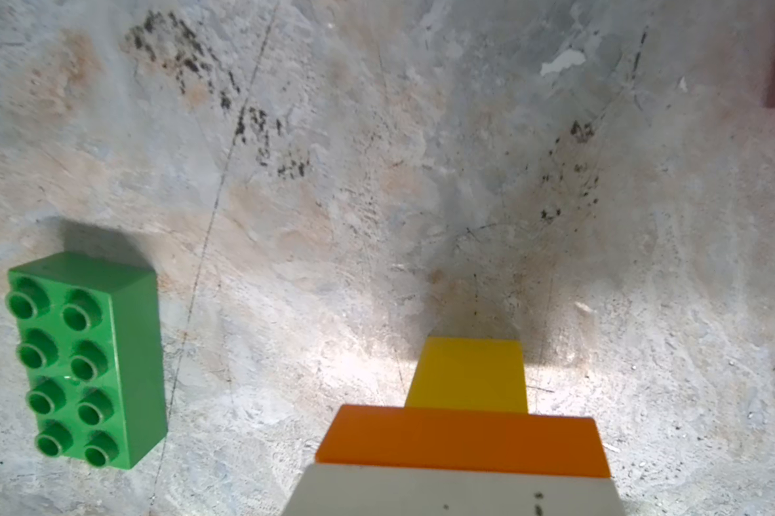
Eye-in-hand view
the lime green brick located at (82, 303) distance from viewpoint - 0.129 metres.
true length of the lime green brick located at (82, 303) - 0.067 metres.
